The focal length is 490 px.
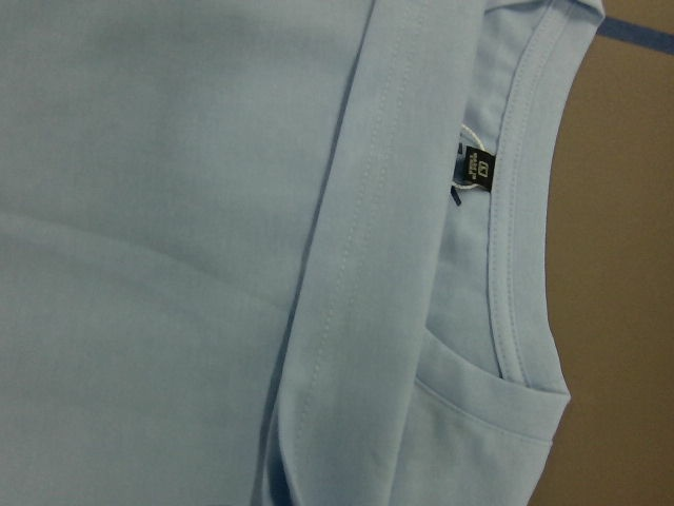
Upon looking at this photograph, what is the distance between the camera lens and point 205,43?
17.6cm

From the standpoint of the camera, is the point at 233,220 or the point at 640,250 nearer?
the point at 233,220

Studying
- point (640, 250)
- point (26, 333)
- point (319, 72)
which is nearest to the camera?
point (26, 333)

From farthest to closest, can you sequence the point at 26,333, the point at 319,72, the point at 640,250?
the point at 640,250 > the point at 319,72 > the point at 26,333

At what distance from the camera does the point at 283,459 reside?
16.4 cm

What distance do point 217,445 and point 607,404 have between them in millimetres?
150

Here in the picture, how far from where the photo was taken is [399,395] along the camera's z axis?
17.3 cm

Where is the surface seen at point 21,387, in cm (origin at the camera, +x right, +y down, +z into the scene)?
(-10.0, 4.3, 15.2)

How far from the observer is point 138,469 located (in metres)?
0.16

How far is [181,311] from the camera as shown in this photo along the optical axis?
0.16 meters

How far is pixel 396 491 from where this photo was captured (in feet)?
0.56

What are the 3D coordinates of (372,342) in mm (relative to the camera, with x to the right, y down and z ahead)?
(12, 32, 174)

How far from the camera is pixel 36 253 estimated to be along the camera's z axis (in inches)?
6.22

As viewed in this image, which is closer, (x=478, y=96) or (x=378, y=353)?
(x=378, y=353)

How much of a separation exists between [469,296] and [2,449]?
16.4 cm

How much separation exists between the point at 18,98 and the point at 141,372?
0.10 meters

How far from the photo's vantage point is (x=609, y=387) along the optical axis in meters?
0.19

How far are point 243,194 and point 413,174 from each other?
0.06 meters

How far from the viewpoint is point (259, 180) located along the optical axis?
0.17m

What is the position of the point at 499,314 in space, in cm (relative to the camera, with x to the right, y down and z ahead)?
(6.2, 2.4, 18.7)

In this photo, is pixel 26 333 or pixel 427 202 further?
pixel 427 202

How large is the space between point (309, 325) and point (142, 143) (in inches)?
3.36

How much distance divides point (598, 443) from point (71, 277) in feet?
0.67
